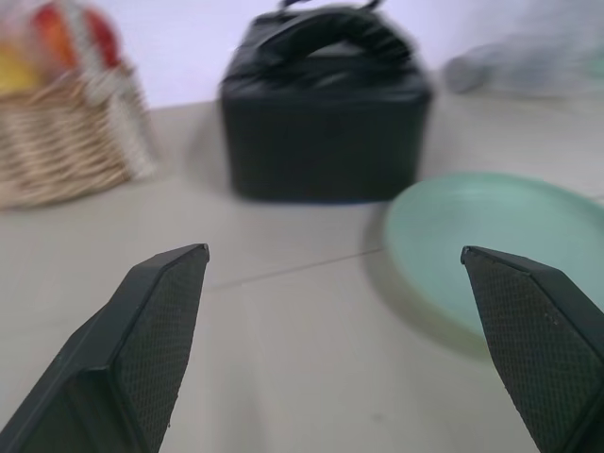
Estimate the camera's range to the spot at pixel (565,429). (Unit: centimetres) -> Depth: 6.4 cm.
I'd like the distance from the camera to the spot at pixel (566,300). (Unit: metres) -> About 0.068 m from the camera.
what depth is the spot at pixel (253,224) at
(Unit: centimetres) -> I'd say 34.3 cm.
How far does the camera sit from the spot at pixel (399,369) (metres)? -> About 0.222 m.
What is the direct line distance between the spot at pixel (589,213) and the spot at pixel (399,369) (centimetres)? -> ~22.0 cm
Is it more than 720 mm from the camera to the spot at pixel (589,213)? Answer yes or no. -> No
